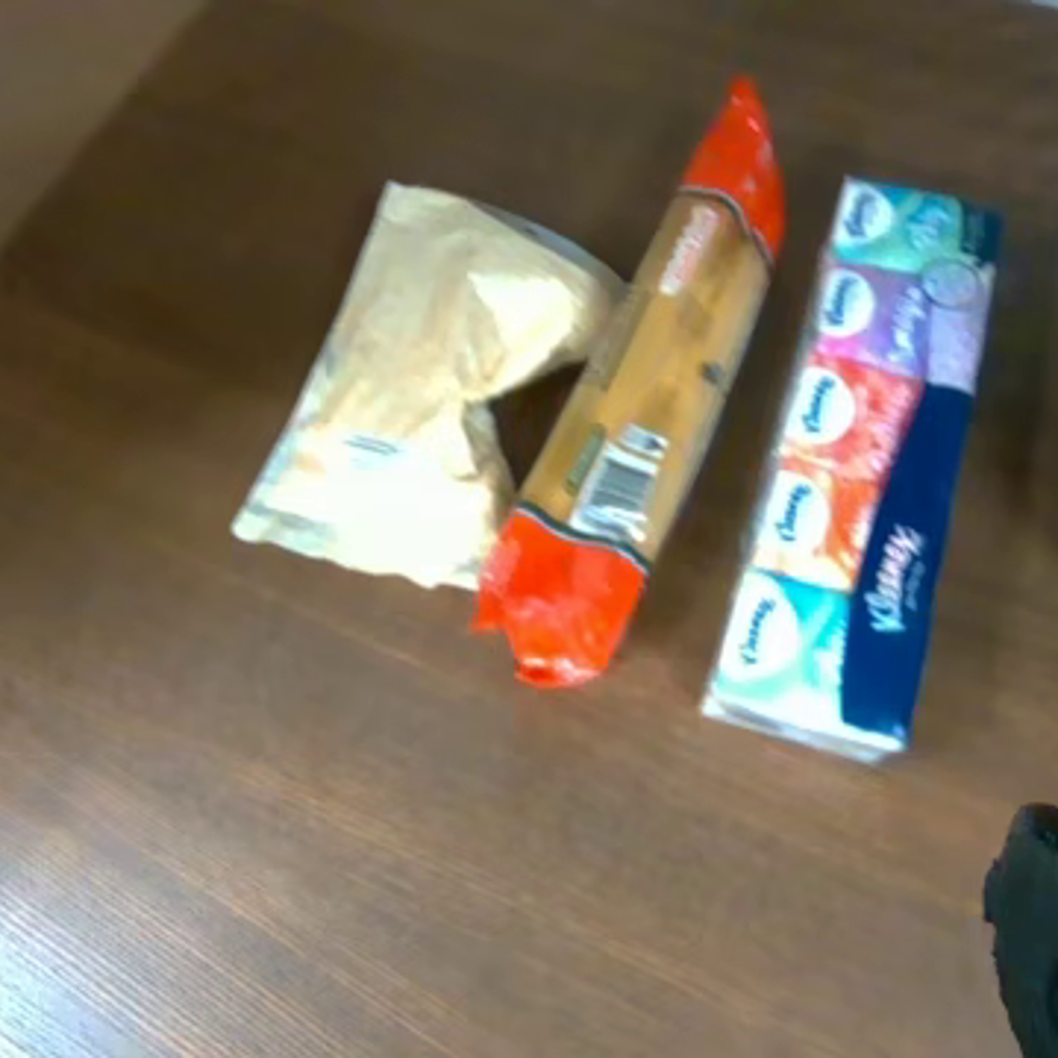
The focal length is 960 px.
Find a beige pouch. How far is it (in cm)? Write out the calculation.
Location: (477, 295)
Edge pixels: (355, 567), (514, 217)
Span in the image = √((514 − 355)² + (567 − 217)²) = 384 px
Actual span ≈ 19.6 cm
Depth = focal length × actual span ÷ span in the image = 960 × 19.6 ÷ 384 = 49.0 cm
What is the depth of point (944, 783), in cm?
39.1
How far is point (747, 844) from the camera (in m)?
0.390
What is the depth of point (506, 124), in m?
0.579
